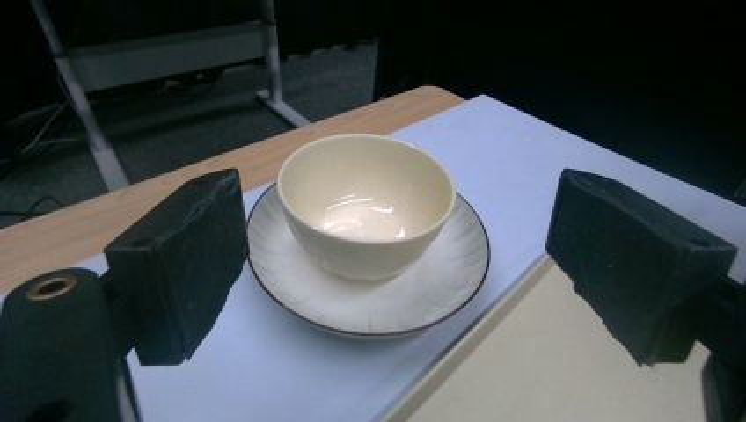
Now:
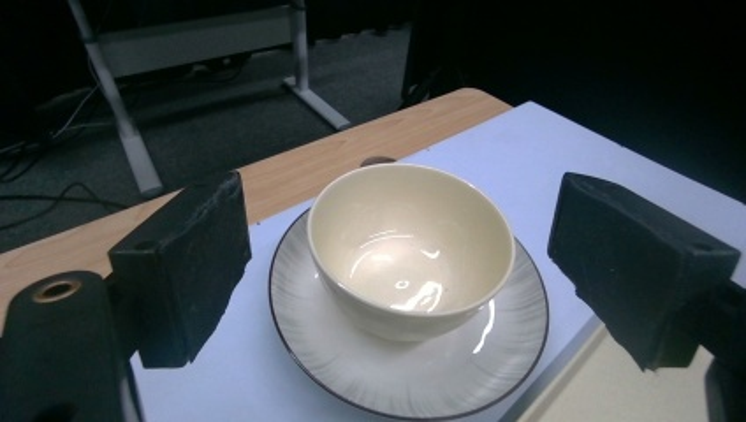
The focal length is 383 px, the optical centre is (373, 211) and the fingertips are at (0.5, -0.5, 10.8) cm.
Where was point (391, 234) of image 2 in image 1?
[354, 198]
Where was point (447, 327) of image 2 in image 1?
[402, 269]
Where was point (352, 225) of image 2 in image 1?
[319, 189]
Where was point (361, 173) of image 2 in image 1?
[325, 142]
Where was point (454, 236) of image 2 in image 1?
[407, 194]
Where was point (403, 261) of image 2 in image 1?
[365, 220]
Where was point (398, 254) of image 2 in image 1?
[360, 214]
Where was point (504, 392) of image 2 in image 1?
[447, 314]
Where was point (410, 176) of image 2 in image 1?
[368, 144]
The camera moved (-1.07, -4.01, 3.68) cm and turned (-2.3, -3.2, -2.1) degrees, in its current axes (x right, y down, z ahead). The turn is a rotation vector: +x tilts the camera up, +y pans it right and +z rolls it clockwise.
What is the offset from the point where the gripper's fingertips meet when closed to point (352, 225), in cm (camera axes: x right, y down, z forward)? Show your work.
In image 1: (319, 189)
Lens distortion: small
Without the rotation = (319, 189) rotated by (2.3, 3.2, 2.1) degrees = (342, 172)
Disparity in y = 172 − 225 = -53 px
Pixels from centre = 172 − 211 = -39 px
Depth = (focal length × move down − pixels from centre × move ahead) ÷ disparity = (383 × (-4.01) − (-39) × 3.68) ÷ (-53) = (-1535.83 − (-143.52)) ÷ (-53) = -1392.31 ÷ (-53) = 26.3 cm
Right of the camera = (x − centre x) × depth ÷ focal length = (352 − 373) × 26.3 ÷ 383 = -1.4 cm
Down from the camera = (y − centre y) × depth ÷ focal length = (225 − 211) × 26.3 ÷ 383 = 1.0 cm
From the fingertips = (right, down, depth) − fingertips = (-1.4, 1.0, 26.3) − (0.5, -0.5, 10.8) = (-1.9, 1.5, 15.5) cm
If I closed now, would that point be between the fingertips? no
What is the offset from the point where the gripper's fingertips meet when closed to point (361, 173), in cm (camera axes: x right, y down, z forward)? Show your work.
In image 1: (325, 142)
Lens distortion: small
Without the rotation = (325, 142) rotated by (2.3, 3.2, 2.1) degrees = (349, 125)
Disparity in y = 125 − 173 = -48 px
Pixels from centre = 125 − 211 = -86 px
Depth = (focal length × move down − pixels from centre × move ahead) ÷ disparity = (383 × (-4.01) − (-86) × 3.68) ÷ (-48) = (-1535.83 − (-316.48)) ÷ (-48) = -1219.35 ÷ (-48) = 25.4 cm
Right of the camera = (x − centre x) × depth ÷ focal length = (361 − 373) × 25.4 ÷ 383 = -0.8 cm
Down from the camera = (y − centre y) × depth ÷ focal length = (173 − 211) × 25.4 ÷ 383 = -2.5 cm
From the fingertips = (right, down, depth) − fingertips = (-0.8, -2.5, 25.4) − (0.5, -0.5, 10.8) = (-1.3, -2.0, 14.6) cm
If I closed now, would that point be between the fingertips? no
